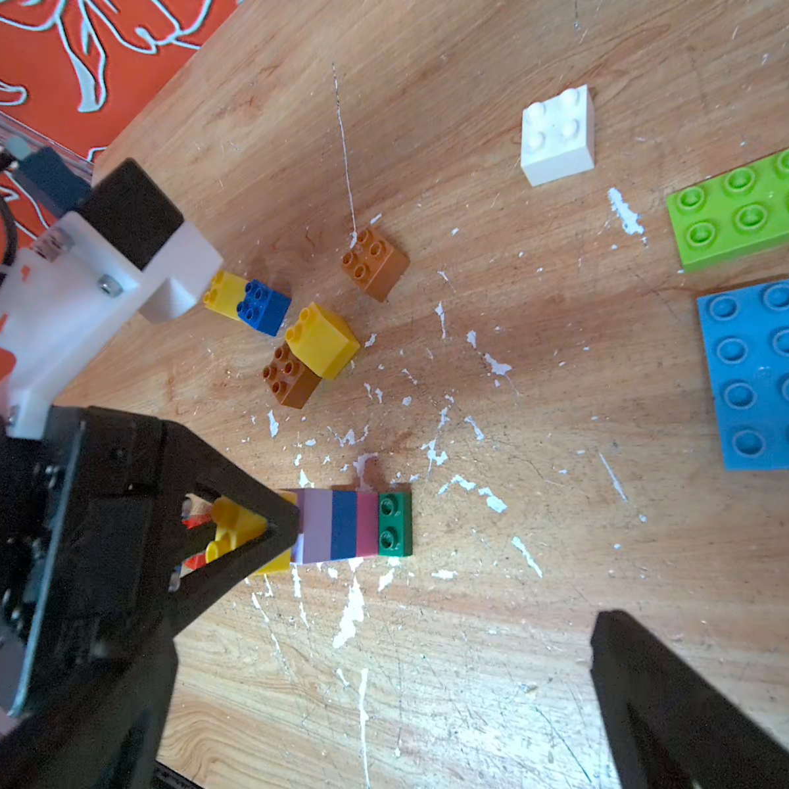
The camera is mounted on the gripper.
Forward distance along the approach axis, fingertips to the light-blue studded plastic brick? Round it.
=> 8 cm
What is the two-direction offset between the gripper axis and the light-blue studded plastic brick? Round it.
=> Right: 14 cm / up: 1 cm
